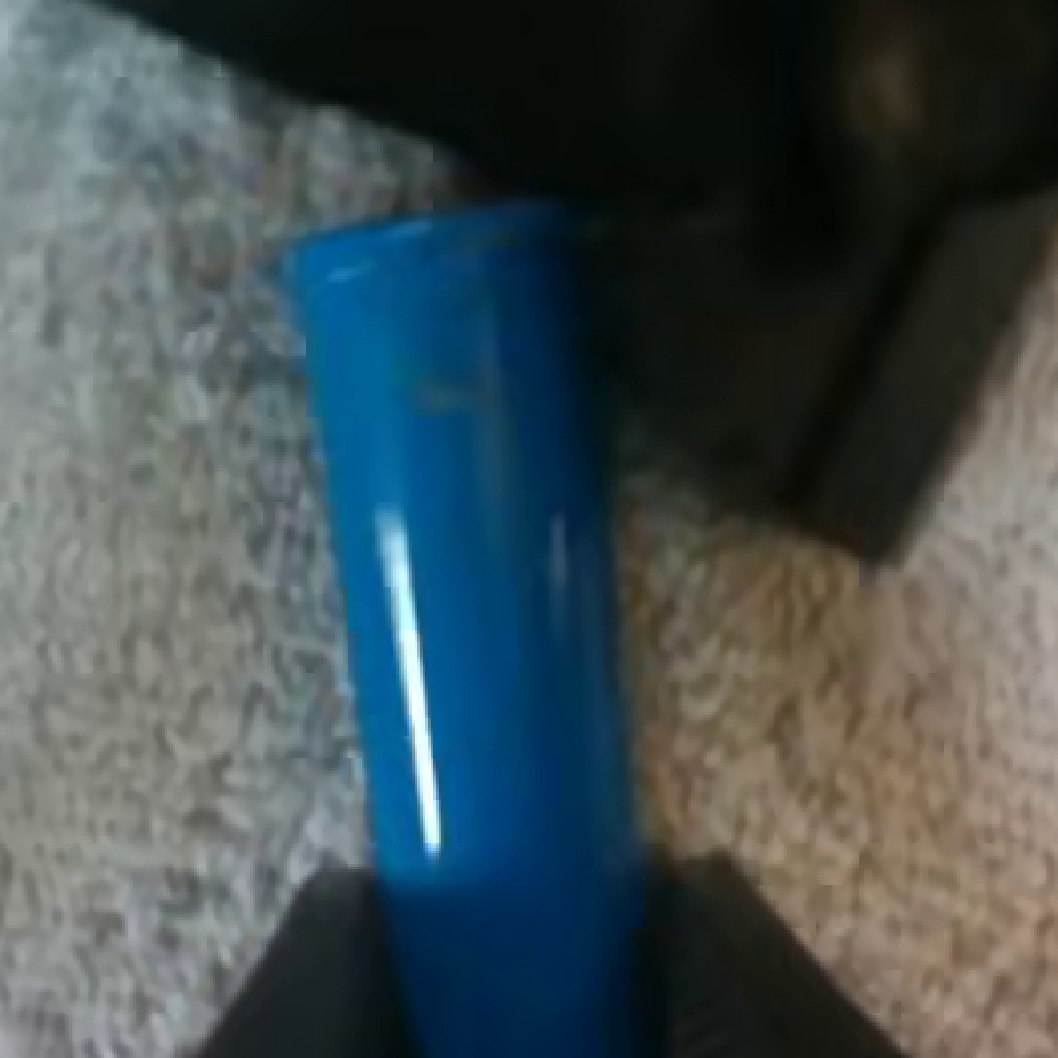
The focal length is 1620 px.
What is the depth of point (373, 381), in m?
0.08
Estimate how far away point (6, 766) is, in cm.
11.6
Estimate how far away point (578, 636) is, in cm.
8.5
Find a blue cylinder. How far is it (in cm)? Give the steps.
Pixel: (442, 320)
Edge pixels: (354, 680), (614, 645)
Apparent size = √((614 − 354)² + (680 − 645)²) = 262 px
Physical size ≈ 1.4 cm
Distance from the camera = focal length × physical size / apparent size = 1620 × 1.4 / 262 = 8.7 cm
